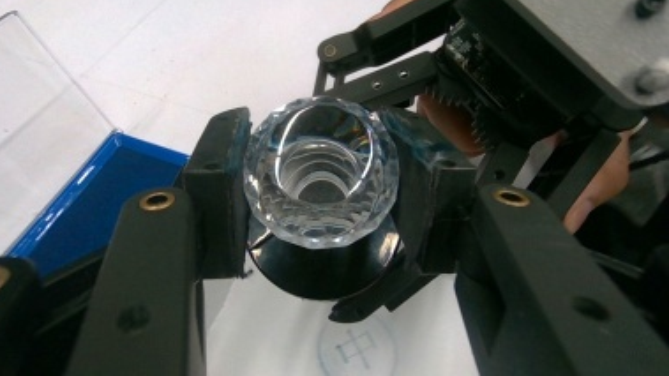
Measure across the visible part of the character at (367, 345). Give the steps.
Actual size ~ 3.9 cm
Edges: (318, 345), (394, 345)
Size in the image = 394 - 318 = 76 px
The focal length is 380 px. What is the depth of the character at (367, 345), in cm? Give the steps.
Depth = focal length * actual size / size in the image = 380 * 3.9 / 76 = 19.5 cm
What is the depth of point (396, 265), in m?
0.12
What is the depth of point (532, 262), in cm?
6.0
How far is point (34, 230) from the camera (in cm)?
20.1
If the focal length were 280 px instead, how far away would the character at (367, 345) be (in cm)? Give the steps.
Depth = focal length * actual size / size in the image = 280 * 3.9 / 76 = 14.4 cm
